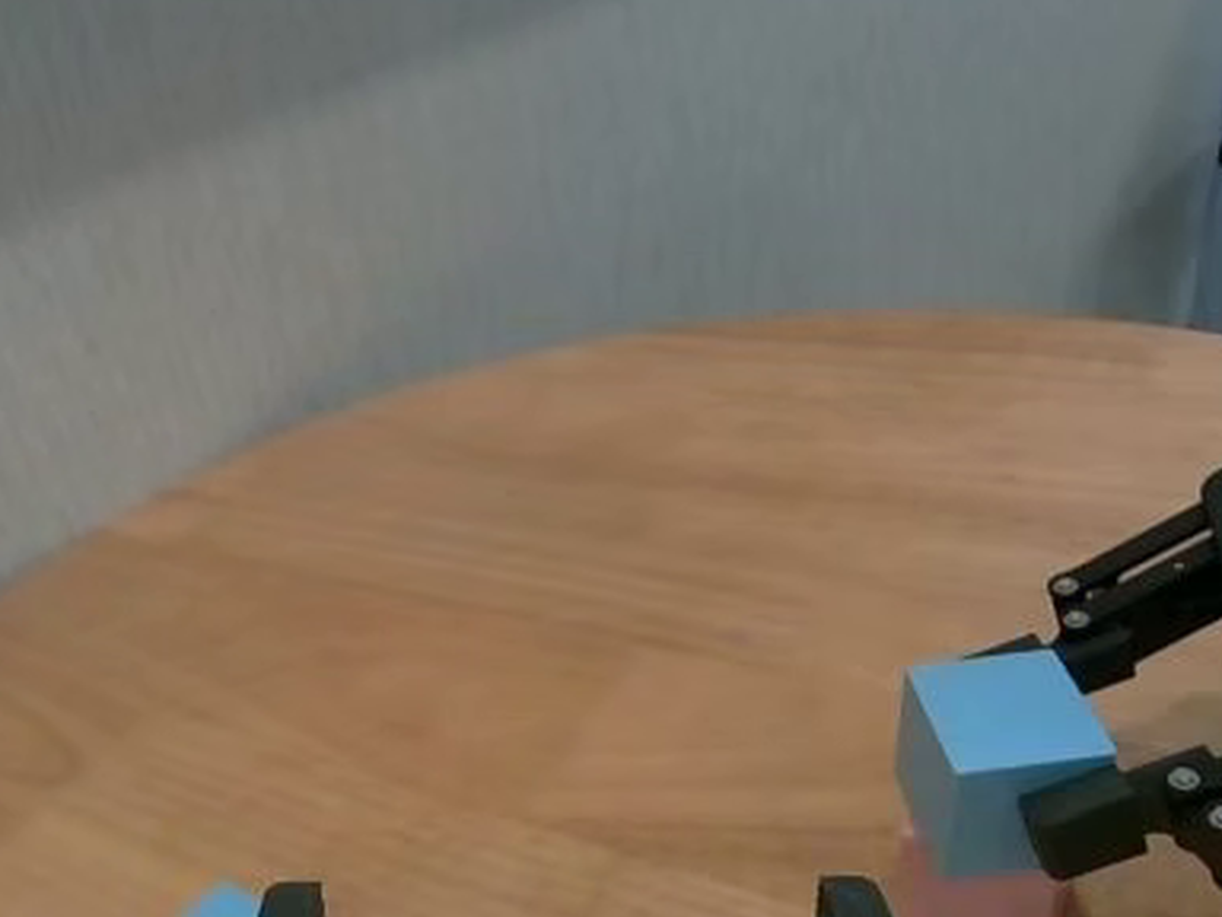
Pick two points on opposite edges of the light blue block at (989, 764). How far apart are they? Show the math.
Physical size ≈ 4.3 cm
Endpoints: (898, 777), (1116, 748)
Size in the image = √((1116 − 898)² + (777 − 748)²) = 220 px
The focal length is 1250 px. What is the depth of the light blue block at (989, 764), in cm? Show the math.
Depth = focal length × physical size ÷ size in the image = 1250 × 4.3 ÷ 220 = 24.4 cm
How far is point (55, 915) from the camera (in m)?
0.326
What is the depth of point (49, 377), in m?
0.466
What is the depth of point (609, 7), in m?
0.602
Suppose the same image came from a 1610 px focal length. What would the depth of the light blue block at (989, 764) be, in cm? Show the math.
Depth = focal length × physical size ÷ size in the image = 1610 × 4.3 ÷ 220 = 31.5 cm
